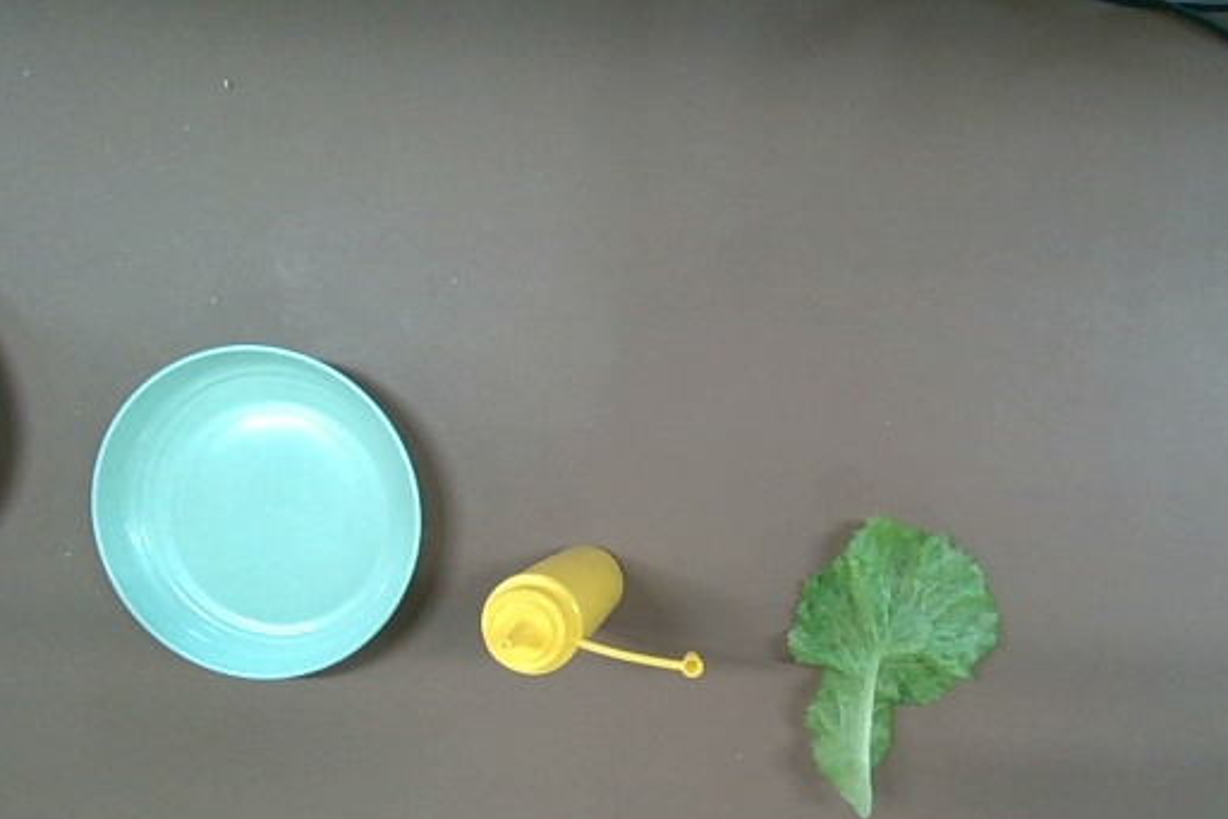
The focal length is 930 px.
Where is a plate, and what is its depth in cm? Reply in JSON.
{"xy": [254, 482], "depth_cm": 56.2}
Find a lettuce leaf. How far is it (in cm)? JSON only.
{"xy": [898, 619], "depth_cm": 54.9}
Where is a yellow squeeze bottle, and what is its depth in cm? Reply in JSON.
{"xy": [542, 614], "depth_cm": 41.9}
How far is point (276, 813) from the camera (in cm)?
59.3
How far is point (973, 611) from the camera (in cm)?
55.8
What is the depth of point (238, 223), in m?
0.553
